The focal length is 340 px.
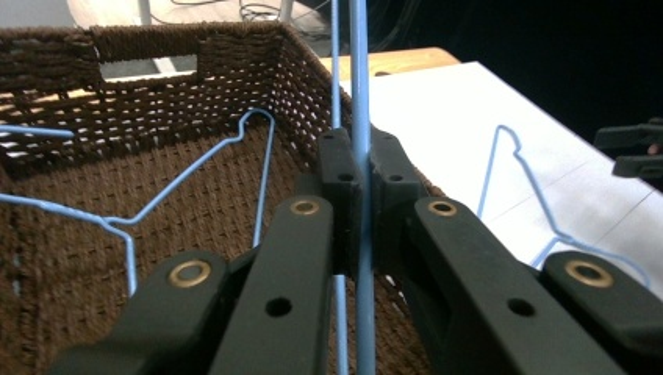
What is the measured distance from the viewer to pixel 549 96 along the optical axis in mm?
1083

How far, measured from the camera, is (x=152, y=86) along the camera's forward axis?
311mm

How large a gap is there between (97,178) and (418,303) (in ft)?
1.06

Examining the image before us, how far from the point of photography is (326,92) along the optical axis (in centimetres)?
31.5

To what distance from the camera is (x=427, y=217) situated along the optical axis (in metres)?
0.08

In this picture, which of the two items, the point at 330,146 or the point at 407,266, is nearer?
the point at 407,266

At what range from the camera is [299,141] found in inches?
14.50

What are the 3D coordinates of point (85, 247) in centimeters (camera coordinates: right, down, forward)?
(-19.0, 4.6, 26.0)

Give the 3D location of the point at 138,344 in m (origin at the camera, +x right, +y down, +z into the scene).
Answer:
(-0.027, 0.022, 0.047)

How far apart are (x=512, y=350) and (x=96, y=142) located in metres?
0.37

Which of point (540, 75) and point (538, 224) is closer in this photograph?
point (538, 224)

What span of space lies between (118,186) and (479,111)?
0.55 metres

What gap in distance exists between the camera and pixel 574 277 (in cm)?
6.1

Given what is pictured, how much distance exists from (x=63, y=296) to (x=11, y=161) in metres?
0.13

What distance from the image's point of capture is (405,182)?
8.7 centimetres

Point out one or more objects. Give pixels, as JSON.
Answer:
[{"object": "light blue wire hanger", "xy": [361, 94]}]

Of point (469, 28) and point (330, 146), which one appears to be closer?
point (330, 146)

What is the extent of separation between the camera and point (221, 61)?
332 mm
